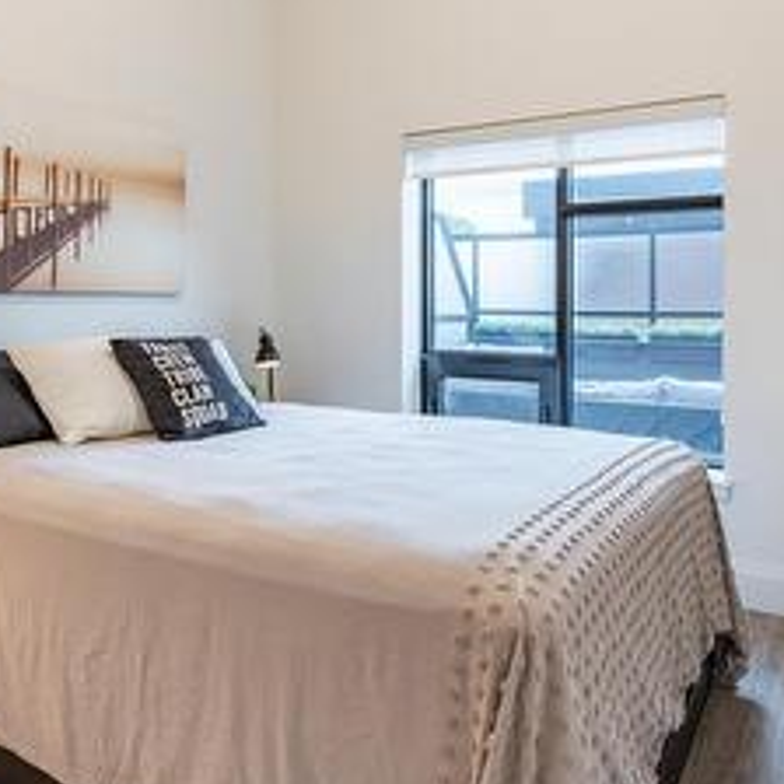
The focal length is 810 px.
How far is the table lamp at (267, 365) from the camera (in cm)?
384.4
